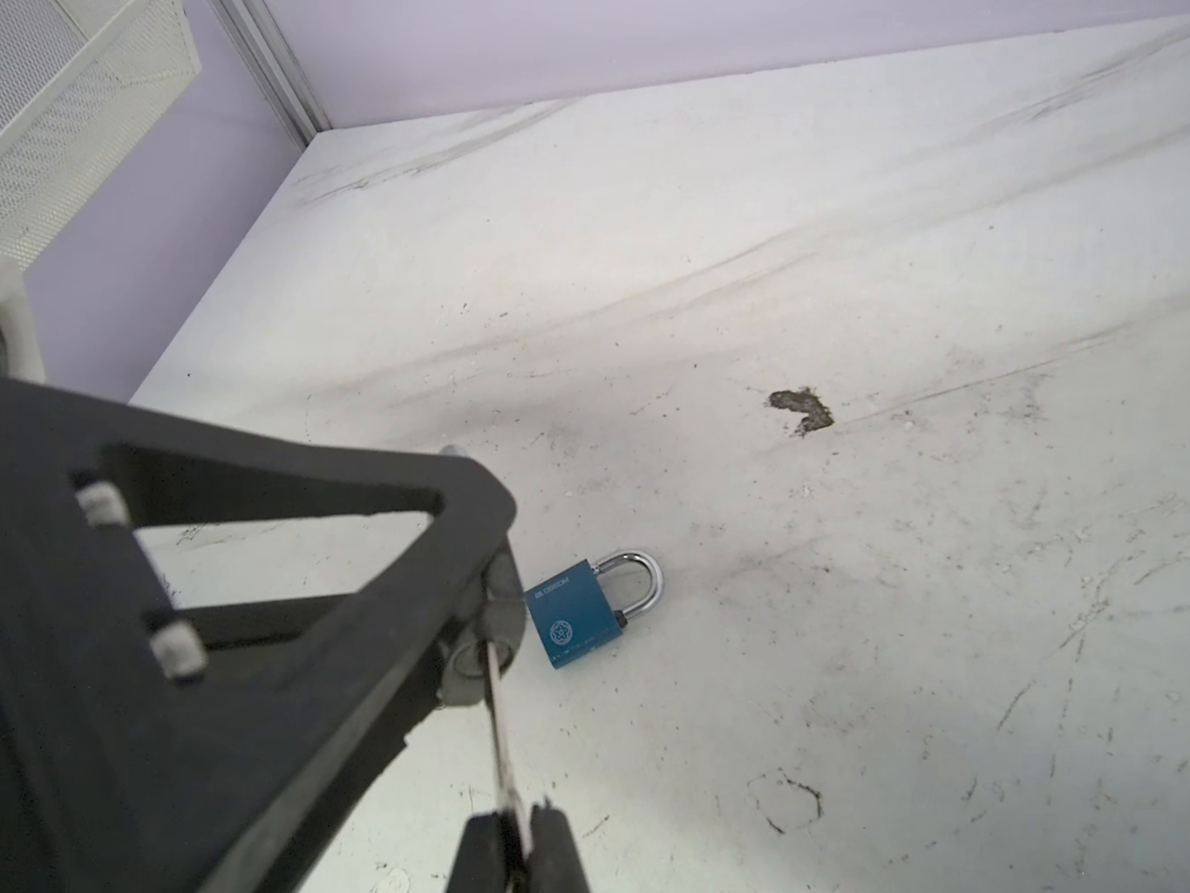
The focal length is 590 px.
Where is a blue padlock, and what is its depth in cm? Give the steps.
Pixel: (574, 619)
Edges: (537, 631), (660, 567)
Size in the image = sqrt((660 - 537)**2 + (631 - 567)**2) = 139 px
Actual size ~ 6.3 cm
Depth = focal length * actual size / size in the image = 590 * 6.3 / 139 = 26.7 cm
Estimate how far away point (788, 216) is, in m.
0.351
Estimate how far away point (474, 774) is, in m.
0.262
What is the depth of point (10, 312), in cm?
12.0
